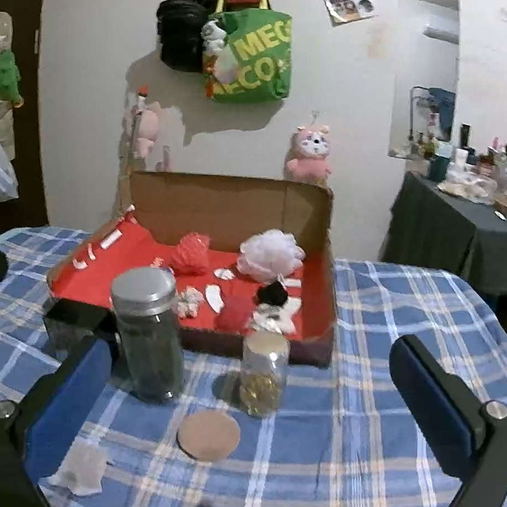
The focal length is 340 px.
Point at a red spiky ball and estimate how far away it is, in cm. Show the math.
Location: (193, 253)
Opposite edges: (189, 233), (189, 275)
Size in the image = 275 - 233 = 42 px
True size: about 6.5 cm
Depth = focal length * true size / size in the image = 340 * 6.5 / 42 = 52.6 cm
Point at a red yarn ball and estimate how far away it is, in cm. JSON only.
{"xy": [235, 315], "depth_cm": 38.8}
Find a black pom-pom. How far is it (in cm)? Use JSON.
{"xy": [274, 294], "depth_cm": 44.7}
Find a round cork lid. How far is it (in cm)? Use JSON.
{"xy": [208, 435], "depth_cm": 26.0}
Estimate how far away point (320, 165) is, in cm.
132.7
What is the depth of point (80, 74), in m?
1.37
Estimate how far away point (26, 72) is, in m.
1.28
